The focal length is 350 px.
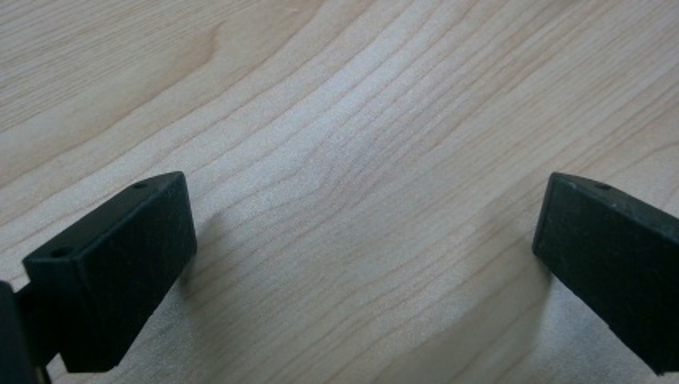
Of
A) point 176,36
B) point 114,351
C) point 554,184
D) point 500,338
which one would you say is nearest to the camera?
point 114,351

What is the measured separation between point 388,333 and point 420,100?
8.5cm

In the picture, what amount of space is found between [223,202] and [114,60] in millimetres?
76

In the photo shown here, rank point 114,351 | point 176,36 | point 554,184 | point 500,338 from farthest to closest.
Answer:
point 176,36 > point 500,338 > point 554,184 > point 114,351

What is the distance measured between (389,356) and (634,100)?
0.447 feet

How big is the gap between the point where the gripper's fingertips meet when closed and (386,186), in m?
0.015

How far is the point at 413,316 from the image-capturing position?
0.370 ft

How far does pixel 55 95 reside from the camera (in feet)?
0.433

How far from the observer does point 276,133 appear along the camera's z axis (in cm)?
12.8

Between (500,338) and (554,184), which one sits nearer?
(554,184)

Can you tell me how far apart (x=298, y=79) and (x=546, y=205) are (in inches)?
3.76

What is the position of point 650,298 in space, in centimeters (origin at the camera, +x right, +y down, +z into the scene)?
(5.8, 2.0, 6.4)

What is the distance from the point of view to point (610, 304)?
0.073 meters

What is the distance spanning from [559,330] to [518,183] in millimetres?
51

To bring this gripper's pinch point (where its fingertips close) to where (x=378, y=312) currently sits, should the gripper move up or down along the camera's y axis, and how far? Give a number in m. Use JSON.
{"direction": "down", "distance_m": 0.037}

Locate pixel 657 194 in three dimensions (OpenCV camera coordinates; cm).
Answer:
(11.6, 0.1, 12.6)

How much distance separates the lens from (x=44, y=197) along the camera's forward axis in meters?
0.121

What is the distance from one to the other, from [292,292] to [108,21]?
5.23 inches

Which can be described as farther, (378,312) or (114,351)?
(378,312)

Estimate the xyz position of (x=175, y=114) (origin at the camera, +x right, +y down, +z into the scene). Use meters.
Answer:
(-0.062, -0.029, 0.130)

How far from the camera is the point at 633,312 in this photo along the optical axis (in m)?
0.068

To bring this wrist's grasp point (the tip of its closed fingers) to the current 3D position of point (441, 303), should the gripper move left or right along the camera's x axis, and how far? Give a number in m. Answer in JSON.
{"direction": "right", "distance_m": 0.024}

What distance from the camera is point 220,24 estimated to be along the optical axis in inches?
5.57

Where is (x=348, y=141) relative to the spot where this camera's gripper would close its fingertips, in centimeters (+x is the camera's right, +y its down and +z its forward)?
(-0.7, -2.1, 1.6)

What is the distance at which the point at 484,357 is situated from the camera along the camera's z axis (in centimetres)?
11.0

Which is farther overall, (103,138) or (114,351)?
(103,138)

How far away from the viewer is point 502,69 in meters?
0.138
